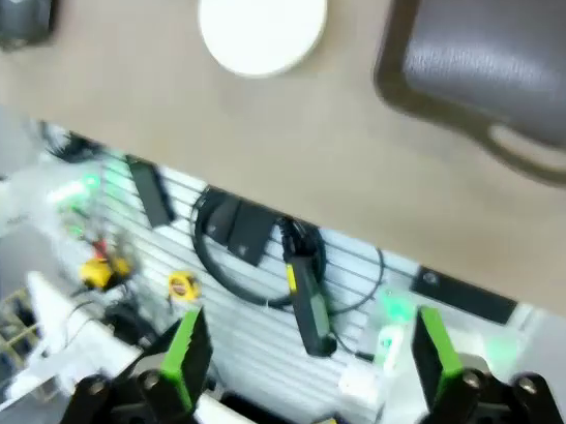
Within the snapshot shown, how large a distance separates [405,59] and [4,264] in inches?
152.28

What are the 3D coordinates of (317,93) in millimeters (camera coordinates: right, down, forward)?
(30, -106, 322)

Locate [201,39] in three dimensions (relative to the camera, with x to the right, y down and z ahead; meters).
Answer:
(-0.085, -0.176, 0.352)

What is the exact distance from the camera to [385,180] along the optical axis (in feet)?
1.058

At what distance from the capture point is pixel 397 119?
300mm

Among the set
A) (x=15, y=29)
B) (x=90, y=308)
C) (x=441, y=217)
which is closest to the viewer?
(x=441, y=217)

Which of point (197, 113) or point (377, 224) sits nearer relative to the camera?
point (377, 224)

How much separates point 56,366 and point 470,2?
979mm

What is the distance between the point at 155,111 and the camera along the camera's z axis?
0.408m

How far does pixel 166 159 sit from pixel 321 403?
0.527 meters

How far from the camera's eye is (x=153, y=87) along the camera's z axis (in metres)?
0.398

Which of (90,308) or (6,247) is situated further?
(6,247)

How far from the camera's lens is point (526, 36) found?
22.4cm

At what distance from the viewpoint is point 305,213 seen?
1.208ft

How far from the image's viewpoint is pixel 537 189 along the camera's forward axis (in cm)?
26.4

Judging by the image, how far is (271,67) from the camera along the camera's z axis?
0.280m

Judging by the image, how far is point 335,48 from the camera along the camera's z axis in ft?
0.985

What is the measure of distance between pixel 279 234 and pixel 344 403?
1.138 ft

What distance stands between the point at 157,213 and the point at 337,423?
0.525m

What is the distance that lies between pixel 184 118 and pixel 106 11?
19.4 cm

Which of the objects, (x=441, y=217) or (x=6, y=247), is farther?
(x=6, y=247)

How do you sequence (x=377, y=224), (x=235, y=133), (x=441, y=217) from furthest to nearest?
(x=235, y=133) → (x=377, y=224) → (x=441, y=217)

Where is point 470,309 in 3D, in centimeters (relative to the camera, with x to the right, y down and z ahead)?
(25.5, 13.5, 45.7)
